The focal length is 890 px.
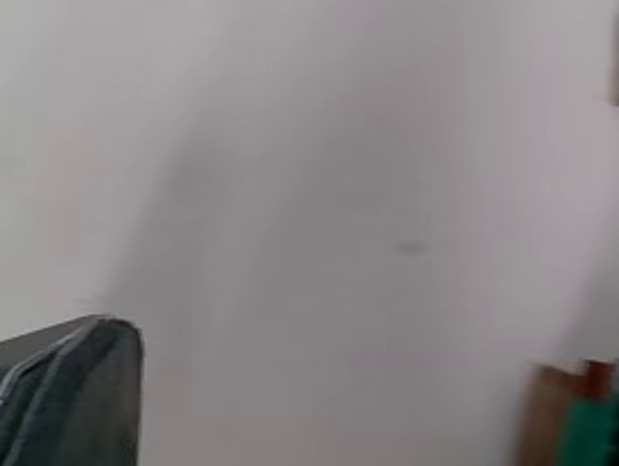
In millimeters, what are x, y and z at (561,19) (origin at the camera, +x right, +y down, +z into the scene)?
(44, -37, 156)

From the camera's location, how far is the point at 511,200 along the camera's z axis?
143 mm

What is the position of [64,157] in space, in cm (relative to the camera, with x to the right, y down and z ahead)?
(-4.3, -1.3, 15.7)

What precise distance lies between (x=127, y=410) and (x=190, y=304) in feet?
0.168

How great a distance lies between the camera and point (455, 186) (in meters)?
0.146

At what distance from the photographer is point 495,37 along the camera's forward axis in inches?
6.16

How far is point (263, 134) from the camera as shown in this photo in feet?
0.507

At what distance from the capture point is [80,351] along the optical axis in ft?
0.263

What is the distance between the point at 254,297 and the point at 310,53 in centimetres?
4.8

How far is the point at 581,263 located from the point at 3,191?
9.8 centimetres

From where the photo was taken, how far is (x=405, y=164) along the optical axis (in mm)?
149

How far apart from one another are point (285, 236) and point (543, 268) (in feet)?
0.136

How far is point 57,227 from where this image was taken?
151 mm

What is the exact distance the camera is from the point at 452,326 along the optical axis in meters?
0.135

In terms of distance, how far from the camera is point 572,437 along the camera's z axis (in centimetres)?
12.3

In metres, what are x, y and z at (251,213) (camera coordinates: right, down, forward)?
(-0.009, -0.003, 0.148)

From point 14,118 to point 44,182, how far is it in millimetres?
15
